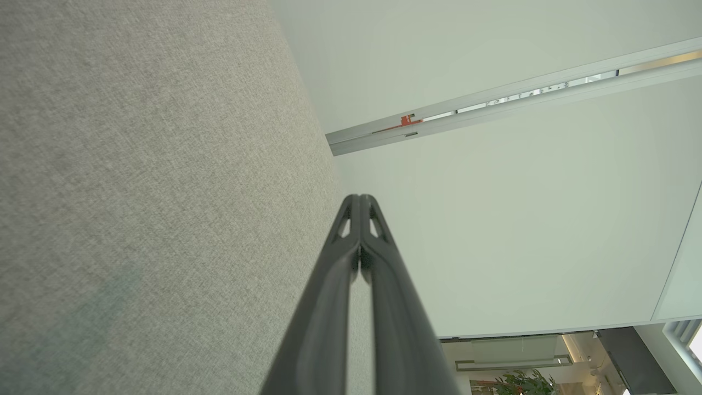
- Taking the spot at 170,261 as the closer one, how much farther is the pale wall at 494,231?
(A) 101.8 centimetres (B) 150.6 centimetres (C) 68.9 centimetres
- C
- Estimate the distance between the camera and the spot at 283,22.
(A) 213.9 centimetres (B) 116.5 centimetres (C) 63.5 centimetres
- C
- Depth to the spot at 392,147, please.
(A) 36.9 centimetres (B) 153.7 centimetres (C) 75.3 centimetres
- C
